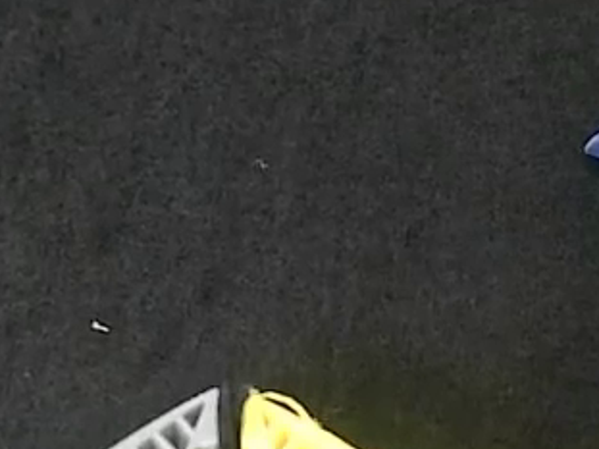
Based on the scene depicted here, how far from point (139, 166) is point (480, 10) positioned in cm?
8.0

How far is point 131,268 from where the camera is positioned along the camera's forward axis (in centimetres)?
16.6

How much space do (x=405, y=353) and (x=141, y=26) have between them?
0.087m

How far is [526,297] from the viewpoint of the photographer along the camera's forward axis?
169mm

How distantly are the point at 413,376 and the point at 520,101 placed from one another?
0.205ft

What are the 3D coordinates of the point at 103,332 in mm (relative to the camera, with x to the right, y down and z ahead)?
(-37, 20, 162)

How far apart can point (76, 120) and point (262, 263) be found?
0.048 m

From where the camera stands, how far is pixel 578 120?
0.183 meters

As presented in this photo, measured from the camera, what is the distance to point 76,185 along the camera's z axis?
0.563 feet

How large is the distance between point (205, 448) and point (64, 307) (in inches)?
2.18

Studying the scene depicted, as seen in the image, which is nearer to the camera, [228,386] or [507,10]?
[228,386]

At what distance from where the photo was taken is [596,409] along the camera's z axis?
16.3cm

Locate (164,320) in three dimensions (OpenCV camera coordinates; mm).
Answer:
(-25, 18, 163)

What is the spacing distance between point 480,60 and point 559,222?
0.125 feet

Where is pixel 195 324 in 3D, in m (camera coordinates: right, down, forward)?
(-0.020, 0.019, 0.163)

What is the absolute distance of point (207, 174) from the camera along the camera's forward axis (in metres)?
0.174

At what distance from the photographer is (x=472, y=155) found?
0.179 m

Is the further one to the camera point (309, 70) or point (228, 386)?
point (309, 70)

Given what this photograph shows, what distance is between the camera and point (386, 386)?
16.2 cm

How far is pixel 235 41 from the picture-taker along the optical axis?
7.29 inches
